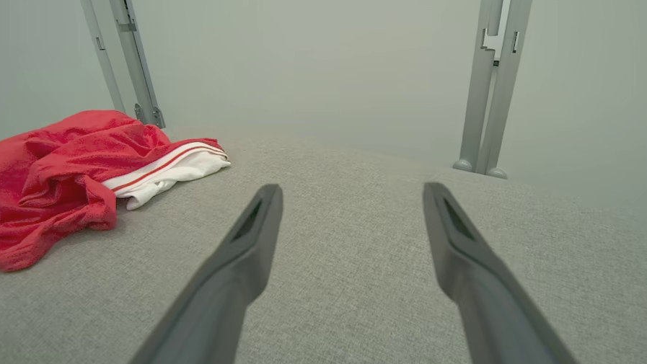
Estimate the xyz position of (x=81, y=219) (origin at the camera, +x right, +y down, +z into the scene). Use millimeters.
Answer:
(-229, 36, 347)

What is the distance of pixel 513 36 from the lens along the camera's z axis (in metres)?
0.59

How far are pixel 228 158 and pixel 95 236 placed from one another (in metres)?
0.18

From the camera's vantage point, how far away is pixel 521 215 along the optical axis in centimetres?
34.9

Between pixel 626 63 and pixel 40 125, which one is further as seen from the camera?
pixel 40 125

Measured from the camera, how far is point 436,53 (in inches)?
26.55

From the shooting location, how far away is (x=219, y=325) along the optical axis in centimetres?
7.1

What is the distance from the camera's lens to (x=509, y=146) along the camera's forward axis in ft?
2.21

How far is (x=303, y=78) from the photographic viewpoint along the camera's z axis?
85.9 centimetres

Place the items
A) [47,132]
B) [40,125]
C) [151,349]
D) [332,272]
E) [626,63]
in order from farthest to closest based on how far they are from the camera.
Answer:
[40,125] > [626,63] > [47,132] > [332,272] > [151,349]

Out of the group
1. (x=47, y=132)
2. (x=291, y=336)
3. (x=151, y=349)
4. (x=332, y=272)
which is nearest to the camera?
(x=151, y=349)

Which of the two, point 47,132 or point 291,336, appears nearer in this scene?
point 291,336

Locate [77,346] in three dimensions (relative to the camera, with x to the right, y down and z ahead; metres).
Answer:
(-0.172, 0.116, 0.258)

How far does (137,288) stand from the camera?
0.29 metres

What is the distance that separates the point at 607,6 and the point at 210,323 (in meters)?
0.69

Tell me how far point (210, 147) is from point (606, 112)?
0.63m

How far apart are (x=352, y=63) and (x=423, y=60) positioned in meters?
0.16

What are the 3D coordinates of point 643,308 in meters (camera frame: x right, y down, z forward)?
(0.228, 0.091, 0.241)

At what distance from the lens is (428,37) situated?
26.35 inches

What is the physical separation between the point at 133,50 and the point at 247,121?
0.45m

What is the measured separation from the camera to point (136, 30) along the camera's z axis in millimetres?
1089

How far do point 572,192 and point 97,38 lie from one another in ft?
4.07

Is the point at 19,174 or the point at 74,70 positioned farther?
the point at 74,70
